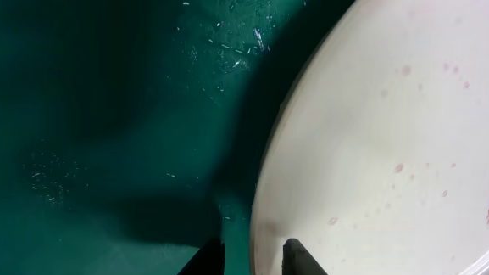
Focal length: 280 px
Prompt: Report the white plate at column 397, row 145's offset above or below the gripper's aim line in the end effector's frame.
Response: It's 2.9 cm up.

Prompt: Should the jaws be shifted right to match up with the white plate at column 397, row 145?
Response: Yes

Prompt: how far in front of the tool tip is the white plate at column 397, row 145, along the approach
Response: I'd say 2.4 cm.

